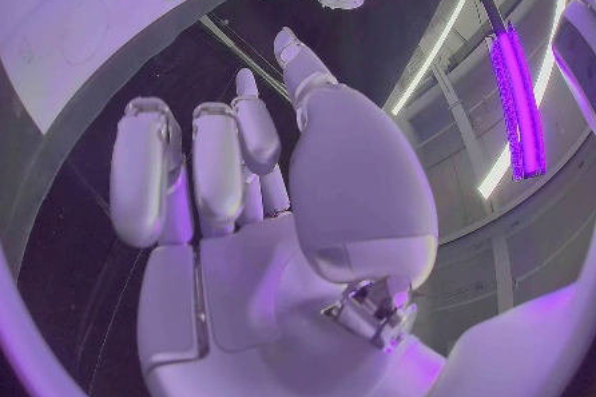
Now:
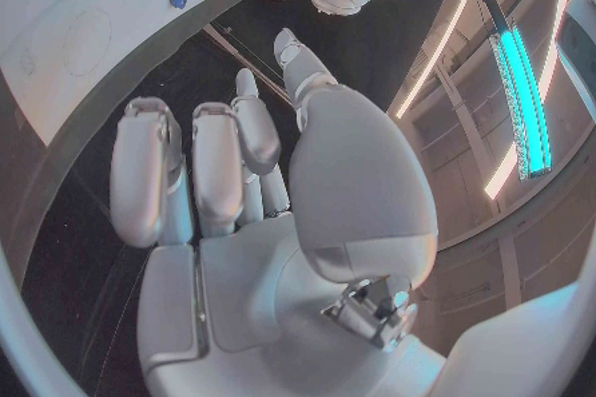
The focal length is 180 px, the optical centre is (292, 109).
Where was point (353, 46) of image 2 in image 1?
[350, 41]
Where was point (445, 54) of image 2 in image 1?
[442, 52]
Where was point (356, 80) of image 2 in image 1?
[354, 76]
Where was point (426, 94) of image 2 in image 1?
[423, 92]
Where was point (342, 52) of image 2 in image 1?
[339, 47]
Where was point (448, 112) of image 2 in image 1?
[444, 111]
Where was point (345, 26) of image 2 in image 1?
[342, 21]
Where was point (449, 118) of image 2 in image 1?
[445, 116]
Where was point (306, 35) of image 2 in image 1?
[305, 29]
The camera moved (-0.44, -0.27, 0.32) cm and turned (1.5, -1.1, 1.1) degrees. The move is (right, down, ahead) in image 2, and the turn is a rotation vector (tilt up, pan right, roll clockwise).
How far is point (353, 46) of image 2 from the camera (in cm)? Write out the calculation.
Match in image 1: (350, 41)
Lens distortion: too large to triangulate
Depth ≈ 112.9 cm
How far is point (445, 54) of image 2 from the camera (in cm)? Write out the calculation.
Match in image 1: (442, 52)
Lens distortion: too large to triangulate
Depth ≈ 245.0 cm
